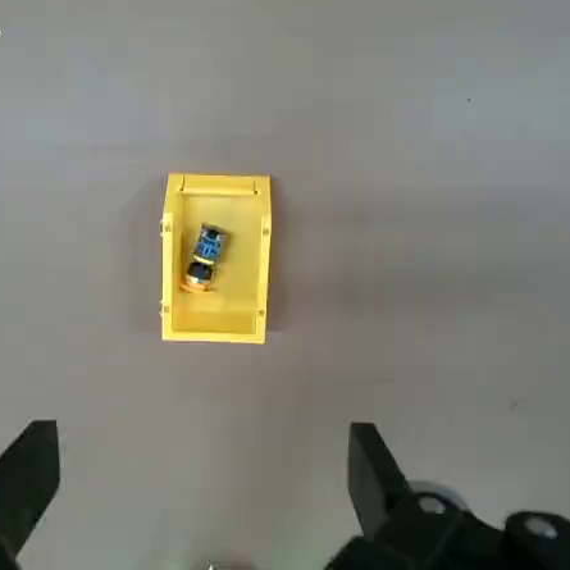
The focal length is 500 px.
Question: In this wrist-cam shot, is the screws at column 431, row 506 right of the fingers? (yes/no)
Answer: Yes

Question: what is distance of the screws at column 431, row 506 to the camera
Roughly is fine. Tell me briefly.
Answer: I'd estimate 4 inches.

